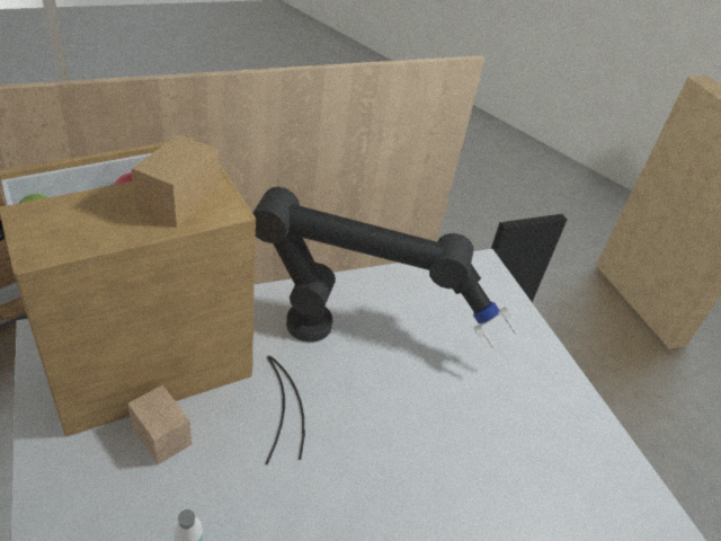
* **distance camera to the box at pixel (160, 424):** 1.3 metres.
* **the bottle at pixel (187, 526) z-depth:** 1.1 metres.
* **the point at (456, 454) distance from viewpoint:** 1.5 metres.
* **larger camera distance the point at (267, 249) or the point at (181, 432):** The point at (267, 249).
* **the point at (45, 249) or the point at (55, 130) in front:** The point at (45, 249).
